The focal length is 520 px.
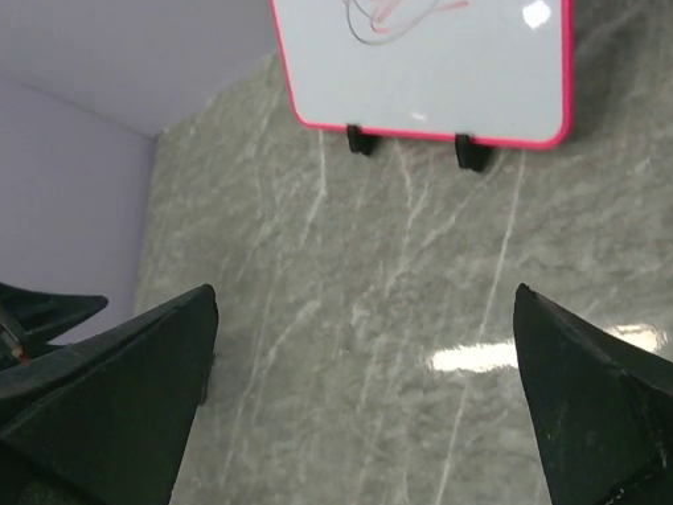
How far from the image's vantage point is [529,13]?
344 millimetres

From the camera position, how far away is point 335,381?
20.36 inches

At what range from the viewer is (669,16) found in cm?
35.2

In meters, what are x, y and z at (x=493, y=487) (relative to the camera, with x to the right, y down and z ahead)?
(0.115, 0.172, 0.374)

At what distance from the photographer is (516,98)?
0.378 metres

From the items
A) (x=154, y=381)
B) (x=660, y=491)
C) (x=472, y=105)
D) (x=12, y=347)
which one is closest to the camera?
(x=660, y=491)

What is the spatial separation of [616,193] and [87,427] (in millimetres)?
364

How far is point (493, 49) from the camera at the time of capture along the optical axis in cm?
37.6

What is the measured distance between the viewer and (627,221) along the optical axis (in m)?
0.344

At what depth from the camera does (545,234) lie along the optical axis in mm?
387

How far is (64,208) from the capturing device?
0.894 meters

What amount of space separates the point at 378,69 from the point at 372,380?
28.9 cm

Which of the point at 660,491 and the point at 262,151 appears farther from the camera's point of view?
the point at 262,151

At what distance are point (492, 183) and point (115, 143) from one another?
2.557 ft

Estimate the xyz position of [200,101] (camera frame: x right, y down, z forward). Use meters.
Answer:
(-0.231, -0.259, 0.900)

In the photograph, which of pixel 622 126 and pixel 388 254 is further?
pixel 388 254

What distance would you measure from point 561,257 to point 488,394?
0.119m

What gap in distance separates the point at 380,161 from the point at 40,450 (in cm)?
48.7

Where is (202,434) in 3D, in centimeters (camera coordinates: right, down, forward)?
(-16.4, 22.5, 66.4)

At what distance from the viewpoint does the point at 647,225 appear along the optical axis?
1.095 ft

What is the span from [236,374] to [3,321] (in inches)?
9.64

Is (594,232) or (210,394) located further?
(210,394)

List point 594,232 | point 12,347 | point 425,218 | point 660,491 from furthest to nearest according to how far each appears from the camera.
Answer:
point 12,347 → point 425,218 → point 594,232 → point 660,491
